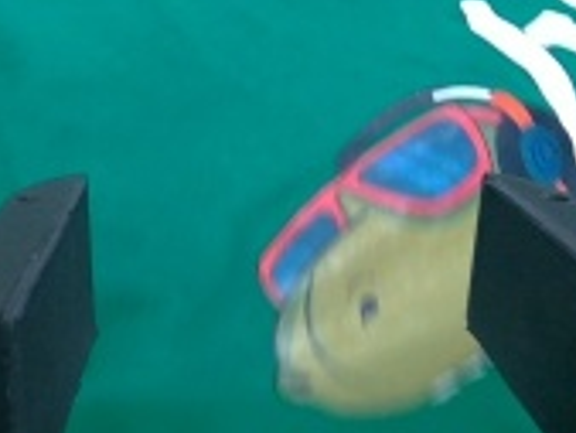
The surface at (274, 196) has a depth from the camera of 18 cm.
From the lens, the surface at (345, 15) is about 22 cm away.
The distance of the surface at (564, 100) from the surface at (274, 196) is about 9 cm.
